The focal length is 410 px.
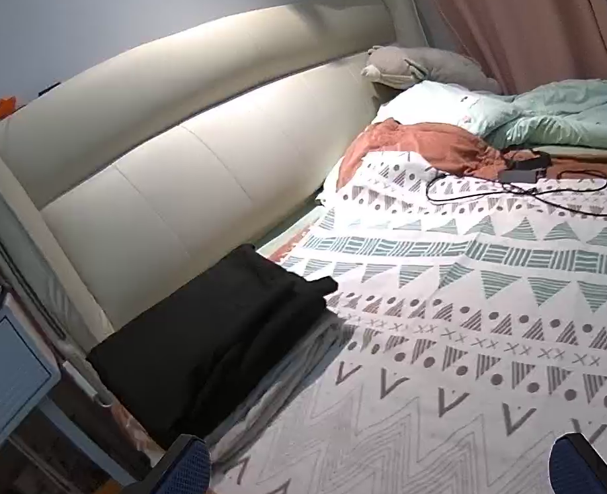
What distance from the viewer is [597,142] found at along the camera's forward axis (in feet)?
2.733

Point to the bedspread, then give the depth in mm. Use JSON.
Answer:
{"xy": [572, 370], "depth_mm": 346}

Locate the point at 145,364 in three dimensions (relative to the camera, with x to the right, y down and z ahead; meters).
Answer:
(-0.248, 0.167, 0.574)

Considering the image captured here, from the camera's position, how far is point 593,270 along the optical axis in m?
0.464

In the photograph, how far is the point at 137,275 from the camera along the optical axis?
99.1 centimetres

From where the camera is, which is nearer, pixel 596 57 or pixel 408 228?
pixel 408 228

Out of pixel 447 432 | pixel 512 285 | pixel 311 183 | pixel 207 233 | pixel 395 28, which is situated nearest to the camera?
pixel 447 432

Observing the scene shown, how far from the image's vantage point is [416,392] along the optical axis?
422mm

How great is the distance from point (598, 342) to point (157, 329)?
0.632 m

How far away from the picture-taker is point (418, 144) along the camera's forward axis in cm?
107.1

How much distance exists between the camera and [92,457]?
2.500 ft

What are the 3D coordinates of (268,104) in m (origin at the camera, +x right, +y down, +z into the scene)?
(-0.130, -0.474, 1.305)

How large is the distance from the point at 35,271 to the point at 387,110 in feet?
3.579

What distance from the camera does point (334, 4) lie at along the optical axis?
61.18 inches

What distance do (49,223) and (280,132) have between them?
77.2 centimetres

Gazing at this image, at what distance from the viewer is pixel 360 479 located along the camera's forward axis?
0.353 m

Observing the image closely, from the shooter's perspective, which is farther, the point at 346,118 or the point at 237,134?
the point at 346,118

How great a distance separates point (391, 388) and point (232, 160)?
93.2 cm
